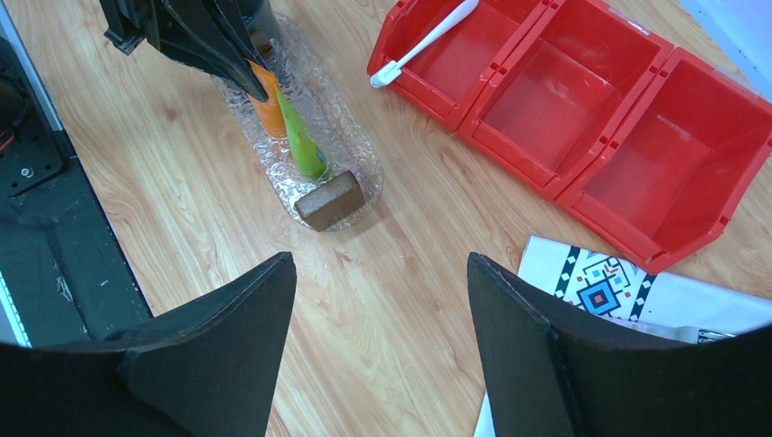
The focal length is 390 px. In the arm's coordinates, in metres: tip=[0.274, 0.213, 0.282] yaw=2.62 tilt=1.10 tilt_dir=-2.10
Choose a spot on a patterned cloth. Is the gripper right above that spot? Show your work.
Patterned cloth: pixel (637, 291)
Spot straight below the gripper: (376, 290)
Error right in the picture ≈ 0.263 m
Error up in the picture ≈ -0.004 m
Picture right, in the arm's axes = (cos(yaw), sin(yaw)) = (cos(2.62), sin(2.62)) = (-0.867, 0.498)
Picture up, in the arm's axes = (-sin(yaw), cos(yaw)) = (-0.498, -0.867)
Move = error right · picture right + error up · picture up = 0.263 · (-0.867, 0.498) + (-0.004) · (-0.498, -0.867) = (-0.226, 0.134) m
Target = tip + move = (0.274, 0.213) + (-0.226, 0.134) = (0.048, 0.347) m
Distance to move = √((-0.226)² + 0.134²) = 0.263 m
Lined up (within 0.02 m)? 0.263 ≥ 0.02, so no
